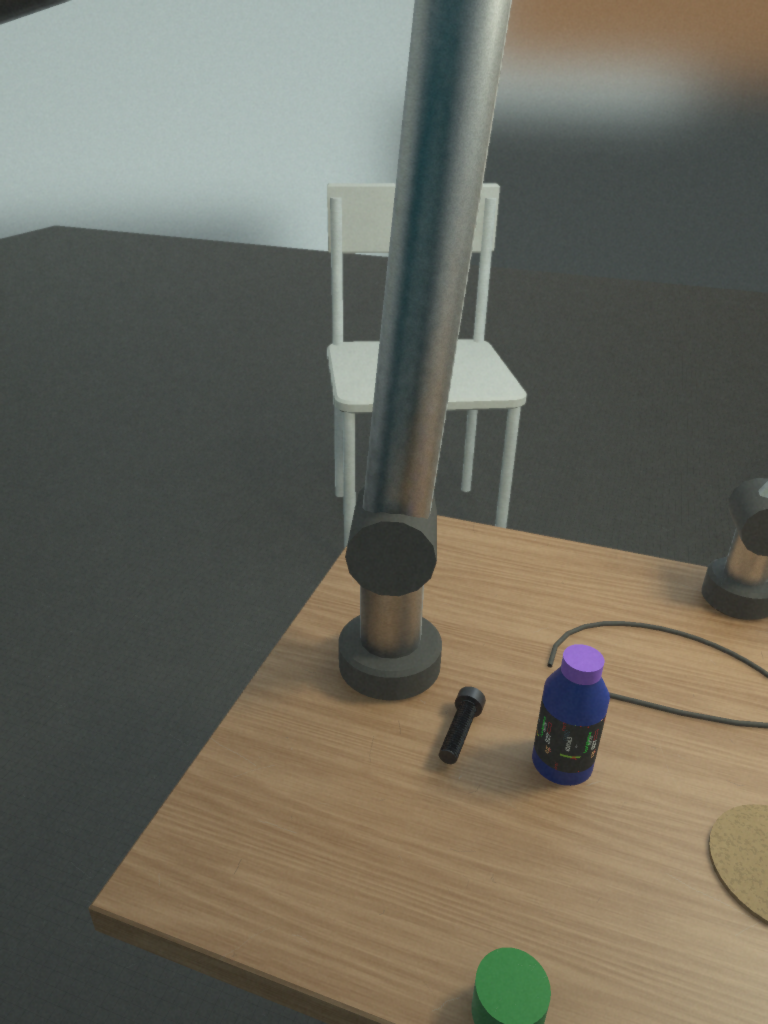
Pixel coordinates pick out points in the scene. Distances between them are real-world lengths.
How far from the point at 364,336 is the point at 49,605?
216.2 centimetres

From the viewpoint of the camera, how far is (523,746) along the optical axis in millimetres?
621

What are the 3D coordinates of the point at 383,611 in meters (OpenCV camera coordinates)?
(0.000, 0.085, 0.633)

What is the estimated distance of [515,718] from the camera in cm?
64.8

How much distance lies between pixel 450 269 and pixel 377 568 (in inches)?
9.32

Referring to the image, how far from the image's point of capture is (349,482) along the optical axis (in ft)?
5.689

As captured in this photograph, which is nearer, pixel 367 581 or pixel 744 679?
pixel 367 581

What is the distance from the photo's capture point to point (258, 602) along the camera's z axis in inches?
69.06

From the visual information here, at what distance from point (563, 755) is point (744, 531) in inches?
12.23

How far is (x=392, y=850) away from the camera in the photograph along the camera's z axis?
537 mm

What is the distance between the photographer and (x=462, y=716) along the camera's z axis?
0.623m

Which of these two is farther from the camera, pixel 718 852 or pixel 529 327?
pixel 529 327

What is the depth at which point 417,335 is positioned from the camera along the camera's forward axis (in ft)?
1.667

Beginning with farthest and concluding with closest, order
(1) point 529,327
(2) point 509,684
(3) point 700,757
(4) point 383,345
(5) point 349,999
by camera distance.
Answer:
(1) point 529,327, (2) point 509,684, (3) point 700,757, (4) point 383,345, (5) point 349,999

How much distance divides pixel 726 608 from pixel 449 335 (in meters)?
0.458

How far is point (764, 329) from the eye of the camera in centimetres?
370.4

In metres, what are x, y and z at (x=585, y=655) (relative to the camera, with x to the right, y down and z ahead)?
(0.150, 0.107, 0.554)
